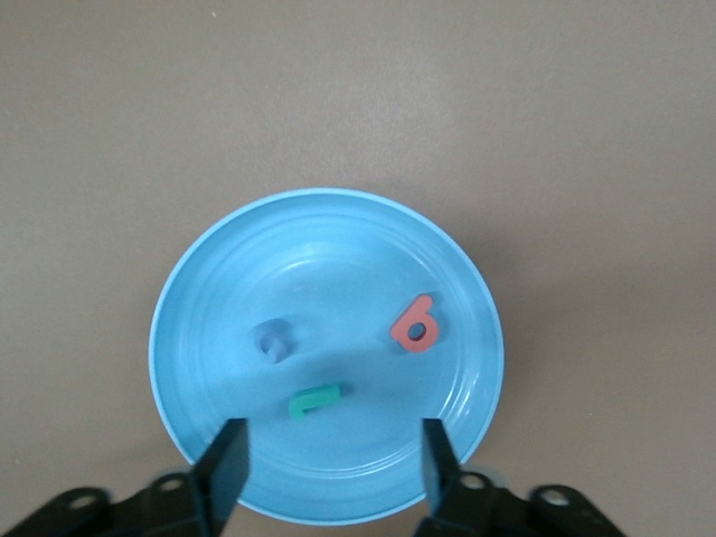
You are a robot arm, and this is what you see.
Q1. How far ahead, along the approach direction, is the round blue plate near x=337, y=229 from the gripper fingers?
A1. About 91 mm

Q2. For this frame, decide whether the end effector is aligned with the round blue plate near x=337, y=229 to within 33 mm. Return a boolean.
A2. False

